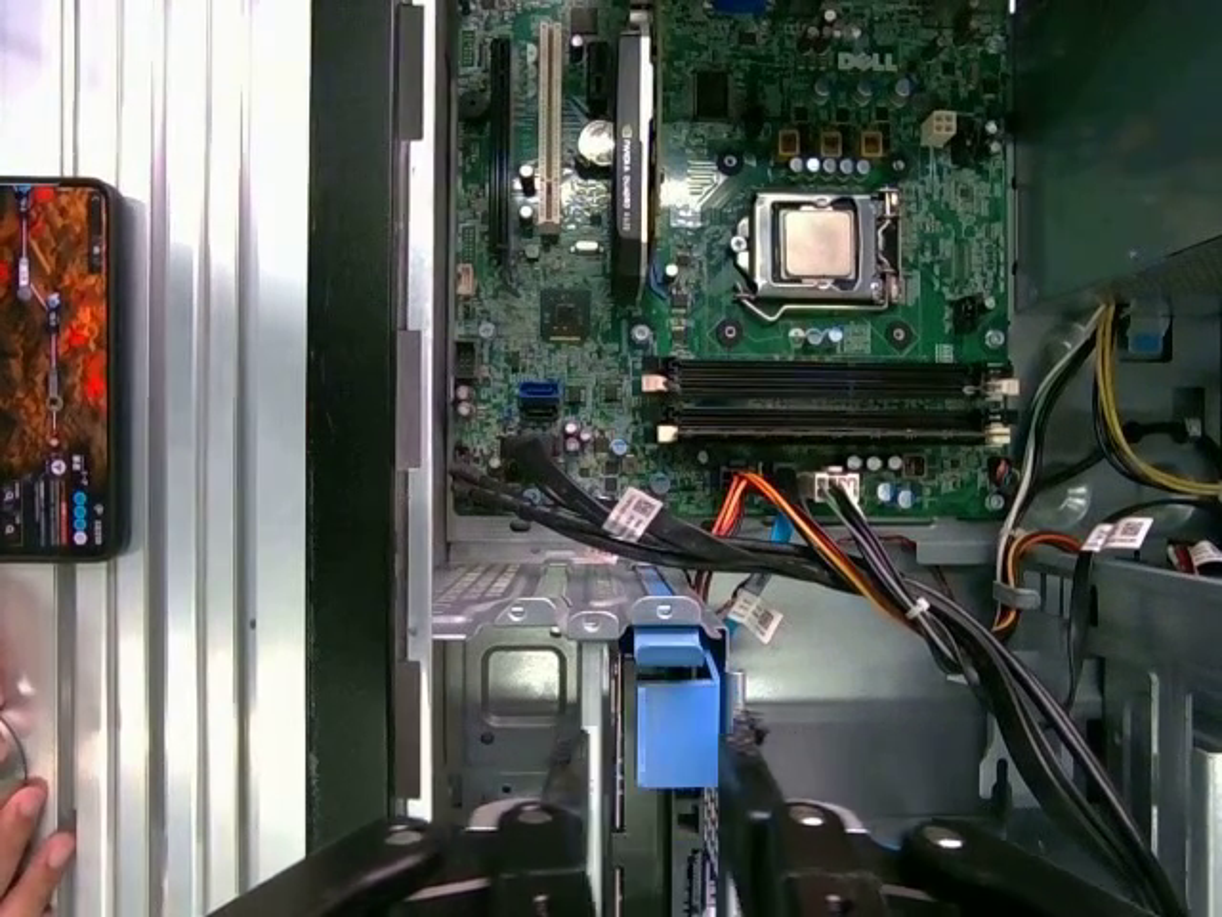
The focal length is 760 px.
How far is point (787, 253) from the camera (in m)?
0.323
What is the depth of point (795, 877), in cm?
9.3
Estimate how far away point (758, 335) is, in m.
0.328
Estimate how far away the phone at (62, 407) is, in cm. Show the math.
True size ≈ 16.5 cm
Edges: (62, 178), (62, 560)
Size in the image = 560 - 178 = 382 px
Distance = focal length × true size / size in the image = 760 × 16.5 / 382 = 32.8 cm
